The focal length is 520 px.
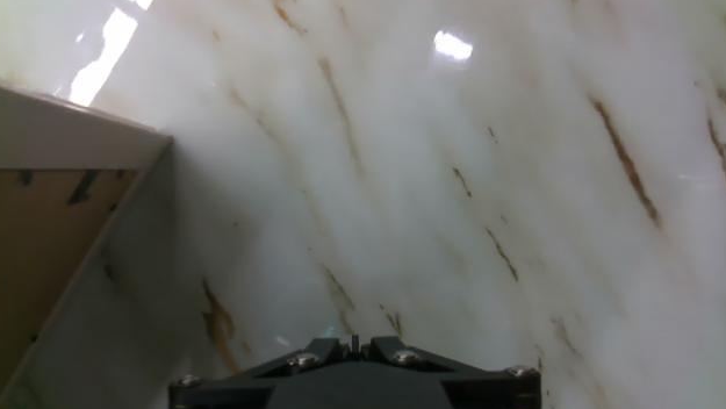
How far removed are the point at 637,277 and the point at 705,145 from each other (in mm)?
93

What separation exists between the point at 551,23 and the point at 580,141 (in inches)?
3.09

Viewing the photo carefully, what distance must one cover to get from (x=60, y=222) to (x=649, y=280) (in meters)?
0.33

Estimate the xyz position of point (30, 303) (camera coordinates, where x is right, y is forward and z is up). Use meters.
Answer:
(-0.178, 0.283, -0.053)

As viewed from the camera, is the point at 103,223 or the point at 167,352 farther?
the point at 167,352

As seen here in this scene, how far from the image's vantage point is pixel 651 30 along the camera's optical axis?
13.14 inches

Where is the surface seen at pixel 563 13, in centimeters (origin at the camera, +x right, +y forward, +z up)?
(13.0, 33.9, 12.3)

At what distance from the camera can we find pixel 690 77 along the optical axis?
33.0 centimetres

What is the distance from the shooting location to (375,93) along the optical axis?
1.129ft

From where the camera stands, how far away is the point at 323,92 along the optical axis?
34.7 cm

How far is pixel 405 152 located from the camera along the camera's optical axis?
340 millimetres

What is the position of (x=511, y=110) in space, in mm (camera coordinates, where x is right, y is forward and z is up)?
(96, 337, 60)

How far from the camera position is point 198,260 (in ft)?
1.13

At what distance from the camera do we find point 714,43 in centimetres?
33.0

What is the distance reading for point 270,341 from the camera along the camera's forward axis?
1.113 feet

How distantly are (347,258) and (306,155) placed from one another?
7.3 cm

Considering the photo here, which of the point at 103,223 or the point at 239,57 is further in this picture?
the point at 239,57

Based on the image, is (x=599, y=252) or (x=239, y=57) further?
(x=239, y=57)

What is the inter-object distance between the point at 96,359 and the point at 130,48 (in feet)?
0.68

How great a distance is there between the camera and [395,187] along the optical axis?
0.34 meters

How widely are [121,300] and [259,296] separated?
9.2 cm
